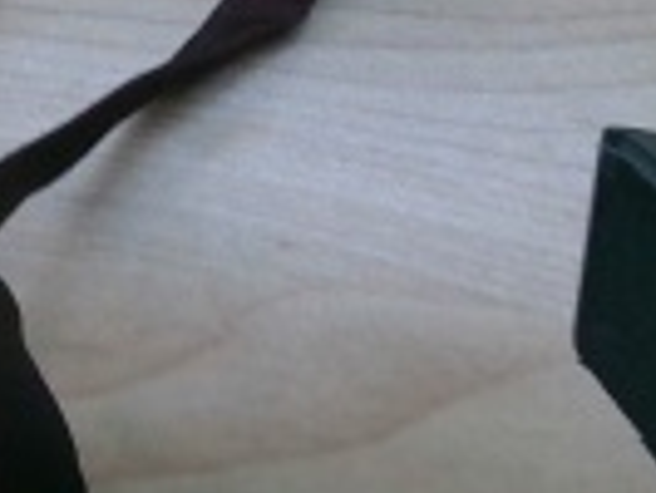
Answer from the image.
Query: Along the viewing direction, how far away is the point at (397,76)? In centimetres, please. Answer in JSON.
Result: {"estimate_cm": 17.1}
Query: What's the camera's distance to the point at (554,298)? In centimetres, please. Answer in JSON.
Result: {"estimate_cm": 16.9}
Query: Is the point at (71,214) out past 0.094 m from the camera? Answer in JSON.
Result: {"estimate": true}
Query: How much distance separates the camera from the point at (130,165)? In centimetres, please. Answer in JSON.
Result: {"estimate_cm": 16.6}
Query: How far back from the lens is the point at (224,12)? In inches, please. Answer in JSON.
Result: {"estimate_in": 6.6}
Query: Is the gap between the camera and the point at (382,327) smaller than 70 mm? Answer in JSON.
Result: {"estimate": false}
